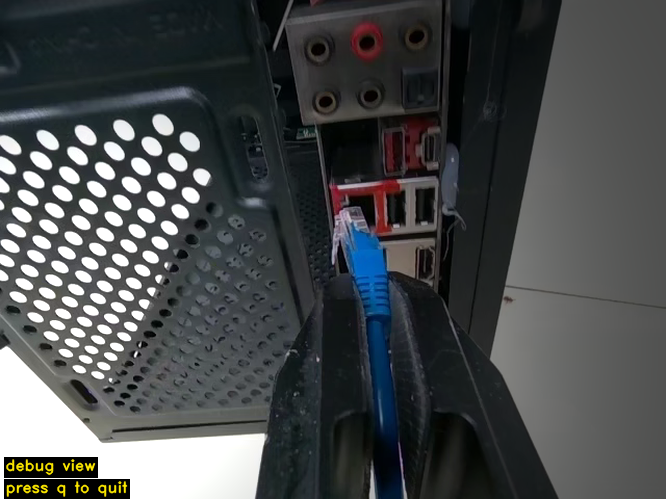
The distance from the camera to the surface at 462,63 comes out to 10.3 centimeters.
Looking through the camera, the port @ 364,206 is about 12.6 centimeters away.
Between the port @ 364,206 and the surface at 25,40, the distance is 9.3 centimeters.
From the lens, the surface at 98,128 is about 10.5 centimeters away.
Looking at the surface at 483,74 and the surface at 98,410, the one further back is the surface at 98,410.
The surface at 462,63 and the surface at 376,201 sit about 4.3 centimeters from each other.
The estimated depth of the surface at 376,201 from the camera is 12.4 centimeters.
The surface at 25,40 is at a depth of 9.1 centimeters.
